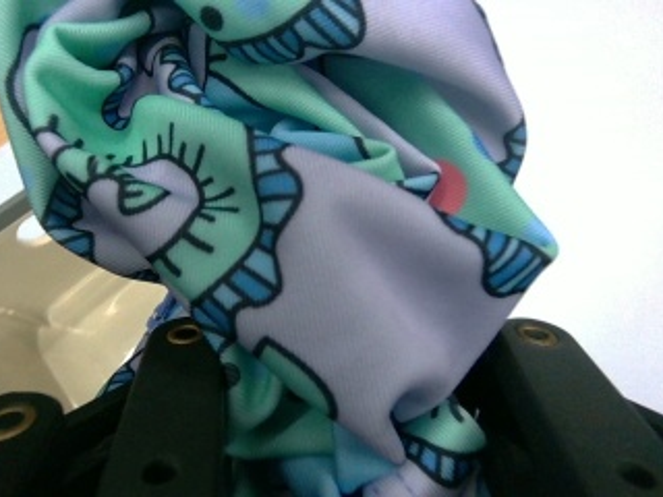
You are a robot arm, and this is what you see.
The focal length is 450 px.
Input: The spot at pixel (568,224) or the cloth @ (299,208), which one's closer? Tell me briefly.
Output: The cloth @ (299,208), I think.
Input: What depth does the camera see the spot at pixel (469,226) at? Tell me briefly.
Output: About 0.064 m.
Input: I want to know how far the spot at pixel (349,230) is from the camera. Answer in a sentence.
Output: Its depth is about 0.061 m.
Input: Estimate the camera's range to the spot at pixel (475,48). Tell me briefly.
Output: About 0.067 m.
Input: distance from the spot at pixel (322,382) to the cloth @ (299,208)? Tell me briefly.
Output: approx 0.025 m
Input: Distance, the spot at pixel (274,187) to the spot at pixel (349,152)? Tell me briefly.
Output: About 0.014 m.
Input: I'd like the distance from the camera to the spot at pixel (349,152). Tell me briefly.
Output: 0.068 m.
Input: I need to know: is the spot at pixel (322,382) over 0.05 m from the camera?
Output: yes
